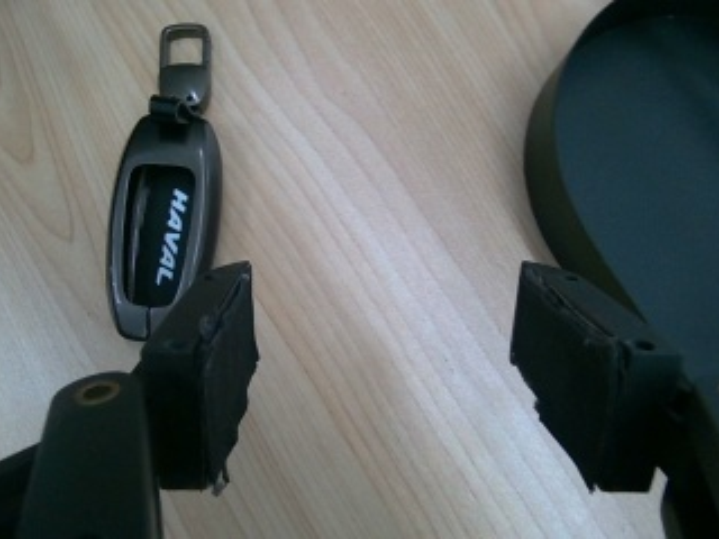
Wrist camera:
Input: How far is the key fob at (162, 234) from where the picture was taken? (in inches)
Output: Roughly 7.1 inches.
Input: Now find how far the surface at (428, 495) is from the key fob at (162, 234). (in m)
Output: Roughly 0.139 metres.
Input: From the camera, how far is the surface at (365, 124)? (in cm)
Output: Roughly 20.9 centimetres.
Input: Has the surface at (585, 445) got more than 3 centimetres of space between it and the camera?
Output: Yep.
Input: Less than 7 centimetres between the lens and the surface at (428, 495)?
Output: Nope.
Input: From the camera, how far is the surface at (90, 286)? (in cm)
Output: Roughly 18.9 centimetres.
